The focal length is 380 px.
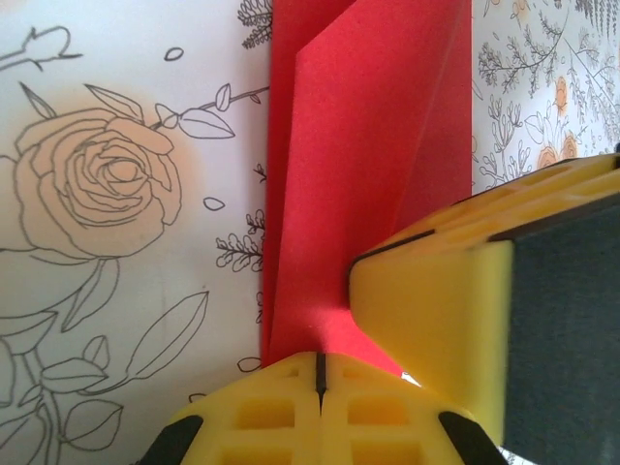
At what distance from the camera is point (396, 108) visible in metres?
0.105

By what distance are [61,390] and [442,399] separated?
0.214 feet

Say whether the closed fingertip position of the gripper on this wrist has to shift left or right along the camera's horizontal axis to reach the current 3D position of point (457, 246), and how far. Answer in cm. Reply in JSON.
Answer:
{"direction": "right", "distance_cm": 2.3}

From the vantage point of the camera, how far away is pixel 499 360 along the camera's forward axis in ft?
0.198

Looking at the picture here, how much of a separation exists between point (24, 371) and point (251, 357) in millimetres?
42

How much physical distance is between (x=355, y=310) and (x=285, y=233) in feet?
0.079

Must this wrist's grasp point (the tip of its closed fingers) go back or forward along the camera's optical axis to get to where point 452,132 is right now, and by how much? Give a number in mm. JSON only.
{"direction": "forward", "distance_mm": 36}

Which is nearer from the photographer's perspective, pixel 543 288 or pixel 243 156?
pixel 543 288

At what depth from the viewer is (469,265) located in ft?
0.199

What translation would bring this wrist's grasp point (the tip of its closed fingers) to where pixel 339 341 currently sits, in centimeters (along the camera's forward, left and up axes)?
(0.4, -0.5, 0.6)

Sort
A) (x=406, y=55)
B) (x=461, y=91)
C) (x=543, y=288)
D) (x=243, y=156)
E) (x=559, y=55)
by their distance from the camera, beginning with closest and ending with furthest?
(x=543, y=288) → (x=243, y=156) → (x=406, y=55) → (x=461, y=91) → (x=559, y=55)

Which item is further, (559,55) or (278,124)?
(559,55)

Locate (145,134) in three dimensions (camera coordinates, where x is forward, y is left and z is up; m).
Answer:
(0.070, 0.031, 0.018)

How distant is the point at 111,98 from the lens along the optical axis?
66 millimetres

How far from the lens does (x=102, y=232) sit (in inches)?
2.58

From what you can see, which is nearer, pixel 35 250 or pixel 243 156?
pixel 35 250

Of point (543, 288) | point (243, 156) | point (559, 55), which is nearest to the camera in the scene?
point (543, 288)

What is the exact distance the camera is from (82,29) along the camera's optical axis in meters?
0.063

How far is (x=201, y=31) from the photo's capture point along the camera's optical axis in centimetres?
7.6

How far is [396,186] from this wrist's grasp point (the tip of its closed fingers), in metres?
0.054

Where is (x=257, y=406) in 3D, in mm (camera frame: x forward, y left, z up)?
(70, 11, -33)

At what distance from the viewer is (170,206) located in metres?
0.073

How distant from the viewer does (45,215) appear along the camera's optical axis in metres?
0.060

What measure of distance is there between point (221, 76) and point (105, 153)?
0.096 ft

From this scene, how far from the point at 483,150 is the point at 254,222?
0.116m

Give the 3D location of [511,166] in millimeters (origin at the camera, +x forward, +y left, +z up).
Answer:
(176, -93, 31)
